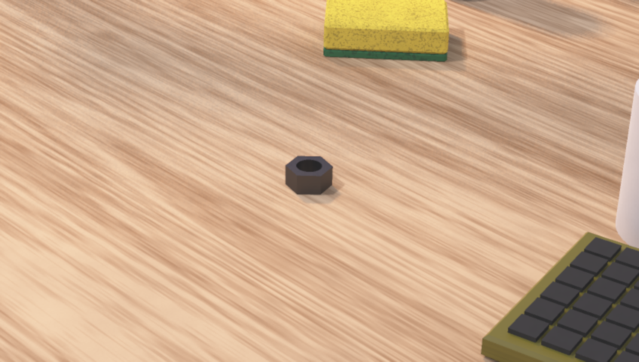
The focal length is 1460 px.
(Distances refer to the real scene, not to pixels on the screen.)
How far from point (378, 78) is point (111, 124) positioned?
0.201 metres

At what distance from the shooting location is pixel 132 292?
80.6 cm

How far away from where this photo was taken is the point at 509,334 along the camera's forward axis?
2.480ft

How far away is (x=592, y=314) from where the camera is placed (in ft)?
2.526

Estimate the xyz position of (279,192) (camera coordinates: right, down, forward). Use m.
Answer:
(-0.025, 0.007, 0.907)

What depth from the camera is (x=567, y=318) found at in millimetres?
765

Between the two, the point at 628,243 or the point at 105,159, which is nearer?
the point at 628,243

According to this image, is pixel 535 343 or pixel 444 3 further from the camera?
pixel 444 3

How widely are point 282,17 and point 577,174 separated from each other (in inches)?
12.34

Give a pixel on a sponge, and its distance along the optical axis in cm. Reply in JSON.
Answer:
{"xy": [386, 29], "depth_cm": 107.3}

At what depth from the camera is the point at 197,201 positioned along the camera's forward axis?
894 millimetres

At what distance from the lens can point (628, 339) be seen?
754mm

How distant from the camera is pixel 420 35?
1074 mm

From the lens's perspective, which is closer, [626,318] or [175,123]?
[626,318]

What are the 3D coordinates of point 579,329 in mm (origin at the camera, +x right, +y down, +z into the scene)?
(134, 77, 756)

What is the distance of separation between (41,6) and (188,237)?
37.3cm

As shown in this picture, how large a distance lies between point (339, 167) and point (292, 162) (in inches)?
1.50

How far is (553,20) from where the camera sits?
115.9 centimetres
